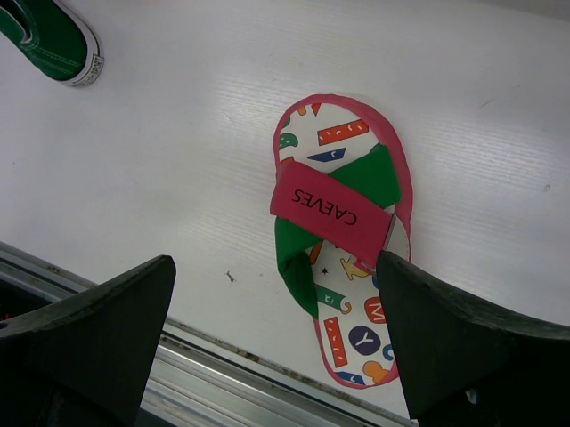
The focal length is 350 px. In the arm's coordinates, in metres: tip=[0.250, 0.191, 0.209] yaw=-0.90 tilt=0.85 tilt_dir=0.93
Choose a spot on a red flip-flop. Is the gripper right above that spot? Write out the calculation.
Red flip-flop: at (341, 202)
Spot straight below the gripper: (318, 236)
Offset right in the picture ≈ 0.014 m
Offset up in the picture ≈ 0.023 m
Picture right, in the arm's axes = (cos(yaw), sin(yaw)) = (cos(-0.90), sin(-0.90)) = (0.622, -0.783)
Picture up, in the arm's axes = (-sin(yaw), cos(yaw)) = (0.783, 0.622)
Move = offset right * picture right + offset up * picture up = 0.014 * (0.622, -0.783) + 0.023 * (0.783, 0.622) = (0.027, 0.003) m
New position = tip + move = (0.250, 0.191) + (0.027, 0.003) = (0.277, 0.194) m
Length of the move = sqrt(0.027^2 + 0.003^2) = 0.027 m
Lined up (within 0.02 m)? 0.027 >= 0.02, so no
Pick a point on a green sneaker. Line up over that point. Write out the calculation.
Green sneaker: at (50, 35)
Spot straight below the gripper: (318, 236)
Offset right in the picture ≈ -0.267 m
Offset up in the picture ≈ 0.184 m
Picture right, in the arm's axes = (cos(yaw), sin(yaw)) = (cos(-0.90), sin(-0.90)) = (0.622, -0.783)
Picture up, in the arm's axes = (-sin(yaw), cos(yaw)) = (0.783, 0.622)
Move = offset right * picture right + offset up * picture up = -0.267 * (0.622, -0.783) + 0.184 * (0.783, 0.622) = (-0.022, 0.324) m
New position = tip + move = (0.250, 0.191) + (-0.022, 0.324) = (0.228, 0.515) m
Length of the move = sqrt((-0.022)^2 + 0.324^2) = 0.325 m
Lined up to begin with (within 0.02 m)? 0.325 >= 0.02, so no
